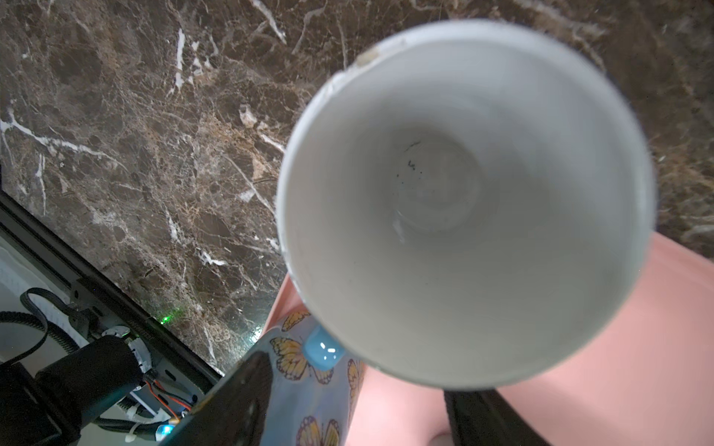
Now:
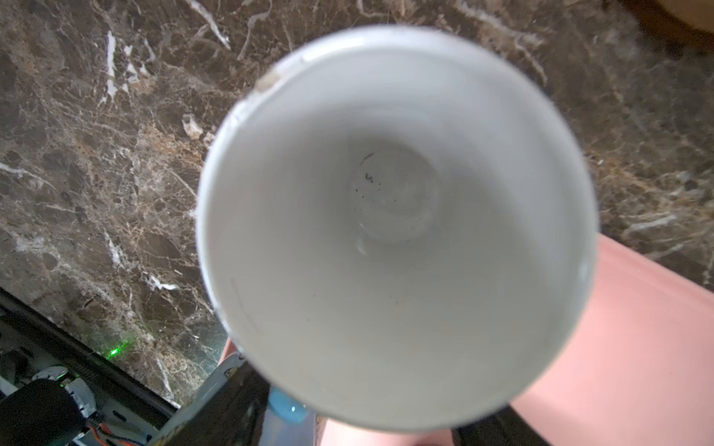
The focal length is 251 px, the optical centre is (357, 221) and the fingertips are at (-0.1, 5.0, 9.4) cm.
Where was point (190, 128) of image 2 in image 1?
[246, 117]
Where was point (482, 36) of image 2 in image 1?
[537, 28]
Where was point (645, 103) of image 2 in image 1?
out of view
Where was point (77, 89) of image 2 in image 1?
[150, 81]
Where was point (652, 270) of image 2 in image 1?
[712, 273]
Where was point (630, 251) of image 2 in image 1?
[690, 253]
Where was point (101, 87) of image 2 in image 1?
[170, 80]
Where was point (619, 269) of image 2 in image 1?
[674, 271]
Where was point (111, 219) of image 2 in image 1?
[172, 198]
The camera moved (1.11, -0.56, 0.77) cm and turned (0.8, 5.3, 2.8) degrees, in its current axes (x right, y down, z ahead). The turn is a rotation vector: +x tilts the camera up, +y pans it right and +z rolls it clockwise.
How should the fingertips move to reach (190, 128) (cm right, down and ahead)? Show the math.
In image 1: (246, 117)
Lens distortion: small
With the camera's turn undone = (246, 117) rotated by (-0.8, -5.3, -2.8) degrees = (213, 123)
Shift in x = 213 - 190 = 23 px
Pixels from centre = 213 - 357 = -144 px
Depth = (focal length · move right - pixels from centre · move ahead) / shift = (251 · 1.11 - (-144) · 0.77) / 23 = (278.61 - (-110.88)) / 23 = 389.49 / 23 = 16.9 cm
Right of the camera ≈ -11.2 cm
Down from the camera ≈ -5.9 cm
From the fingertips = (right, down, depth) - fingertips = (-11.2, -5.9, 16.9) - (-0.1, 5.0, 9.4) = (-11.1, -10.9, 7.5) cm
Between the fingers? no
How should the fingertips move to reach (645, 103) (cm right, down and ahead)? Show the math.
In image 1: out of view, so can't triangulate
Depth ≈ 12.3 cm
Right of the camera ≈ 14.2 cm
Down from the camera ≈ -5.4 cm
From the fingertips = (right, down, depth) - fingertips = (14.2, -5.4, 12.3) - (-0.1, 5.0, 9.4) = (14.3, -10.4, 2.9) cm
Between the fingers? no
